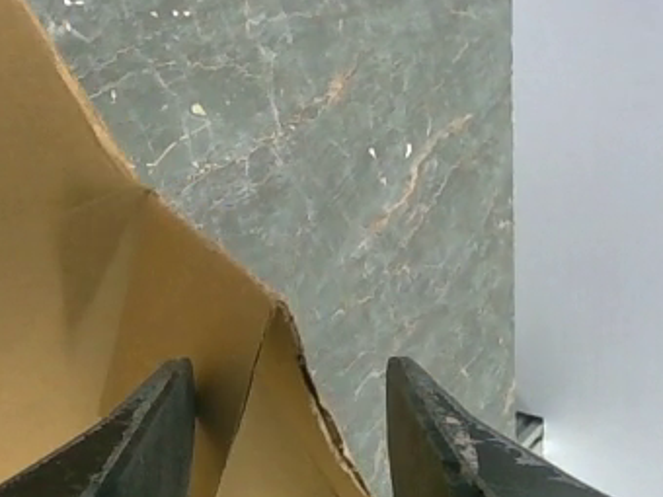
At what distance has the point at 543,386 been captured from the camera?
31.21 inches

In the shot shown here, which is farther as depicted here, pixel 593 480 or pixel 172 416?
pixel 593 480

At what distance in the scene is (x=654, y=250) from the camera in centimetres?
69.4

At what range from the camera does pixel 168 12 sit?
35.7 centimetres

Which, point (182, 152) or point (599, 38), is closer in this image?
point (182, 152)

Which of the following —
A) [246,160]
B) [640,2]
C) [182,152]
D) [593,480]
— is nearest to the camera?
[182,152]

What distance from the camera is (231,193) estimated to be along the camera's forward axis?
40.2cm

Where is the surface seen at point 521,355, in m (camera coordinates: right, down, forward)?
(0.195, 0.111, 0.793)

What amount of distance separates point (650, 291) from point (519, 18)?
0.275m

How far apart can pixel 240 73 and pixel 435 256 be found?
25.2 centimetres

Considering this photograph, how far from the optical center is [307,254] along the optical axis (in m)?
0.460

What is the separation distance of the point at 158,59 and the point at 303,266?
156 mm

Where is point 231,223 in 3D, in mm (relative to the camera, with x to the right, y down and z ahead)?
(-54, -13, 404)

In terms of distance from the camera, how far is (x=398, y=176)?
540 millimetres

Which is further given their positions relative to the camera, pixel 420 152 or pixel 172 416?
pixel 420 152

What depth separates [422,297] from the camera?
0.582 meters

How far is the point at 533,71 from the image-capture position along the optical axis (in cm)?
70.8

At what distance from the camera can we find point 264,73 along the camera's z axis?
41.6 centimetres

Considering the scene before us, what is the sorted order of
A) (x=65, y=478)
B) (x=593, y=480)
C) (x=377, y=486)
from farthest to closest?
(x=593, y=480)
(x=377, y=486)
(x=65, y=478)

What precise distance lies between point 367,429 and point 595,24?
40.4 cm

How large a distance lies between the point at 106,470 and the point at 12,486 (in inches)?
0.42

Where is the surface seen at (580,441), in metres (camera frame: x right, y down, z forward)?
(0.255, 0.199, 0.789)

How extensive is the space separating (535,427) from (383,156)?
420 mm
